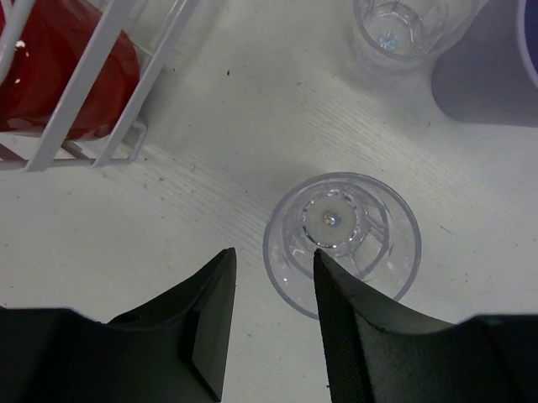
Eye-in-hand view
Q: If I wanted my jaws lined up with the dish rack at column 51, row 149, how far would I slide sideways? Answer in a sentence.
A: The side offset from the fingertips to the dish rack works out to 11.7 cm left.
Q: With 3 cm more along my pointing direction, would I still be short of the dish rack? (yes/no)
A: yes
